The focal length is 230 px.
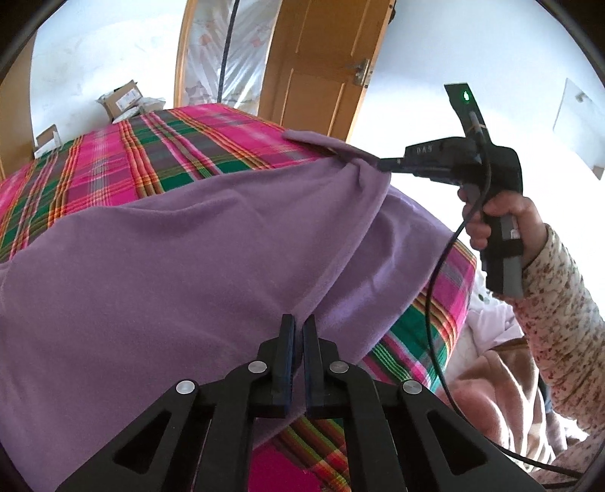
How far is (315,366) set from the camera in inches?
3.10

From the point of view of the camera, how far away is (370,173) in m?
0.271

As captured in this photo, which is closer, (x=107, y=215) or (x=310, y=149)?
(x=107, y=215)

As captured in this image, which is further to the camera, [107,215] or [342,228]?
[342,228]

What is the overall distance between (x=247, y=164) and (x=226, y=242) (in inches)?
6.70

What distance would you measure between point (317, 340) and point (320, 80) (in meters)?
1.608

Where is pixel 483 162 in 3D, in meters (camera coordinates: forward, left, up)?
(0.142, -0.158, 0.084)

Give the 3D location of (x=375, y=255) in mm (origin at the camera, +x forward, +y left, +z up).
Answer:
(202, -67, 4)

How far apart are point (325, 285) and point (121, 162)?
341 mm

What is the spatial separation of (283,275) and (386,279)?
89 millimetres

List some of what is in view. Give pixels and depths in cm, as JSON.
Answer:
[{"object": "purple garment", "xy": [170, 250], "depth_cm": 14.4}, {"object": "bed", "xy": [125, 155], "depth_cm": 26.4}]

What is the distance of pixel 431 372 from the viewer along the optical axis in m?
0.141

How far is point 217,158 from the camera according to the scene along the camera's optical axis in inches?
11.27

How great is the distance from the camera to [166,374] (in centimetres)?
9.5

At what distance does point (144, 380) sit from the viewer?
0.089m

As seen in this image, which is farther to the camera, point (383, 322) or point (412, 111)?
point (412, 111)

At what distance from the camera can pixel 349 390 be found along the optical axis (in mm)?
64

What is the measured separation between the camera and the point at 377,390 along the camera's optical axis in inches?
2.65
